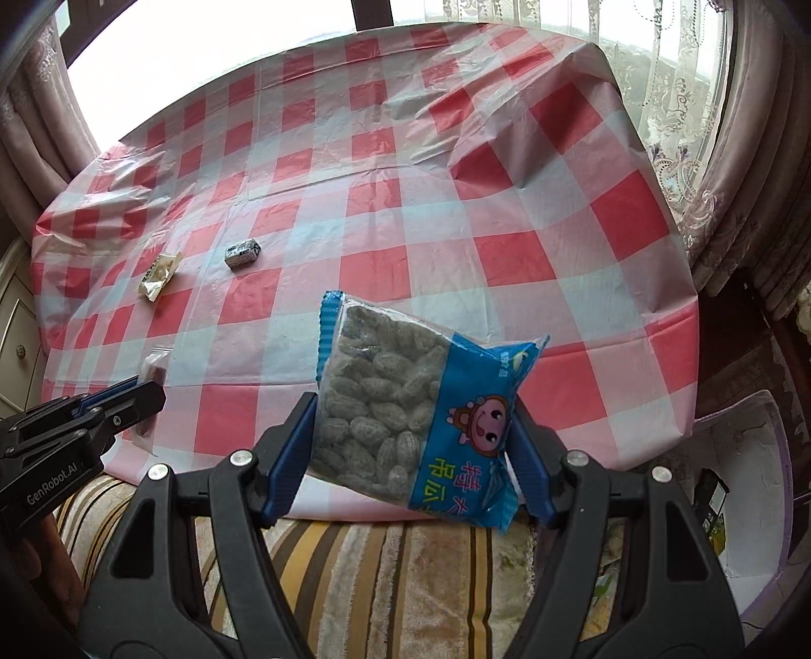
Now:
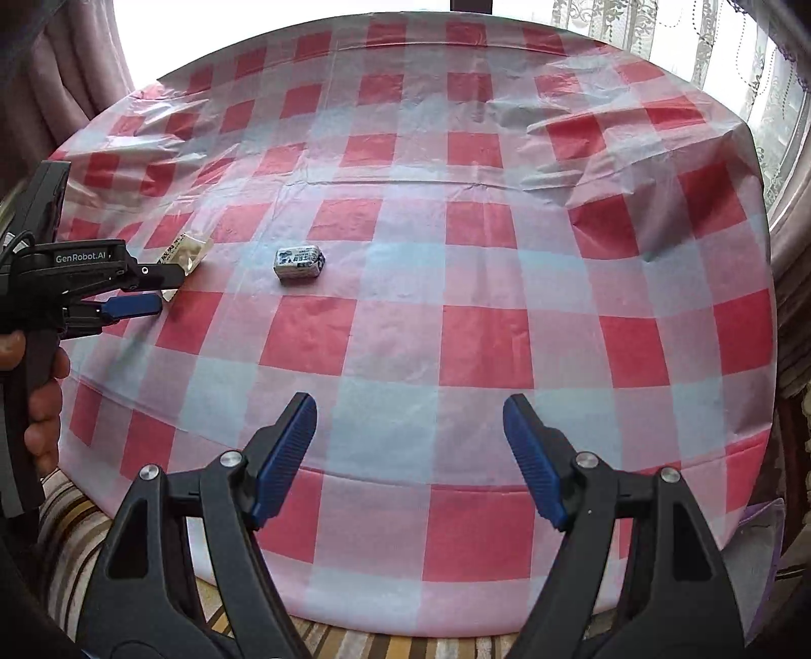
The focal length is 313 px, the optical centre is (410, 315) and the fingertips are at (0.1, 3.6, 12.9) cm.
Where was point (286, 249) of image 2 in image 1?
[232, 246]
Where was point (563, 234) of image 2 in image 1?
[445, 187]
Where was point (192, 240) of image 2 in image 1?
[166, 257]
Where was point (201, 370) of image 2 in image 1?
[179, 343]
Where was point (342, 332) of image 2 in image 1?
[271, 289]
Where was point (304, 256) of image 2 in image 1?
[244, 246]
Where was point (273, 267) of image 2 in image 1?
[224, 260]
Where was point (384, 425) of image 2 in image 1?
[299, 342]
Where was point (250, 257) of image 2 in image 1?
[209, 260]
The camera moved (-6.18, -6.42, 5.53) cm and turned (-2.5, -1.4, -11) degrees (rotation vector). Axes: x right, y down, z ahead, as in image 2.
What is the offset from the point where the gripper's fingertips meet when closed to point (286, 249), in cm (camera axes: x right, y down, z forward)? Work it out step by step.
Match in image 1: (232, 246)
Lens distortion: too large to triangulate
Estimated depth ≈ 21.5 cm
Right of the camera ≈ -9.1 cm
Down from the camera ≈ -4.9 cm
From the fingertips = (right, down, depth) − fingertips = (-9.1, -4.9, 21.5) − (0.1, 3.6, 12.9) = (-9.2, -8.5, 8.6) cm
Would closing now pinch that exact spot? no
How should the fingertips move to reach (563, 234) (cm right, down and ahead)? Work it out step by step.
Match in image 1: (445, 187)
Lens distortion: too large to triangulate
Estimated depth ≈ 23.5 cm
Right of the camera ≈ 12.9 cm
Down from the camera ≈ -6.8 cm
From the fingertips = (right, down, depth) − fingertips = (12.9, -6.8, 23.5) − (0.1, 3.6, 12.9) = (12.8, -10.4, 10.6) cm
Would closing now pinch that exact spot? no
